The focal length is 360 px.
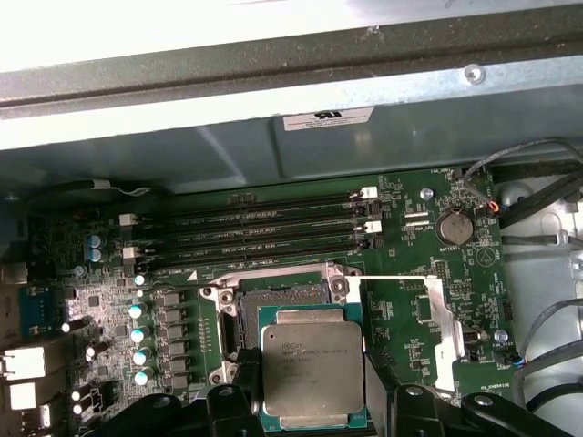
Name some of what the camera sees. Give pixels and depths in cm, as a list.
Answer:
- coin battery [454,228]: 22.4 cm
- cpu cover [444,314]: 17.7 cm

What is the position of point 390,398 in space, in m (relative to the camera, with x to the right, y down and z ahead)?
(0.031, 0.054, 0.111)

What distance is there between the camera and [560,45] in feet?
0.275

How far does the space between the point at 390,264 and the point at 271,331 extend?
106 millimetres

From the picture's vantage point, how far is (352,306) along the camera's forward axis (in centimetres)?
16.2

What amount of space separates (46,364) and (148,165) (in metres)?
0.135

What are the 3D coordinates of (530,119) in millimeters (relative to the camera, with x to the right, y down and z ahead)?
(100, -43, 149)

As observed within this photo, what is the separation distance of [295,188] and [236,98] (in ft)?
0.486

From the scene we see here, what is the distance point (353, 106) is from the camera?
0.085 m

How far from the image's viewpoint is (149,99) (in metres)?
0.085

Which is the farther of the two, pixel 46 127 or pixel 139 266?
pixel 139 266

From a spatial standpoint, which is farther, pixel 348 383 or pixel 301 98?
pixel 348 383

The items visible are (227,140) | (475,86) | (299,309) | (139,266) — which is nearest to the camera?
(475,86)

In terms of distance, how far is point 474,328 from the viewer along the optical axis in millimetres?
219

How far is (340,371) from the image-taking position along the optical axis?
0.495ft

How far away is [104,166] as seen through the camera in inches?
6.65

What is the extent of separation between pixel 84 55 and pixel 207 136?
19.4cm

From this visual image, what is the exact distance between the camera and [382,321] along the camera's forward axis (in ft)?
0.746
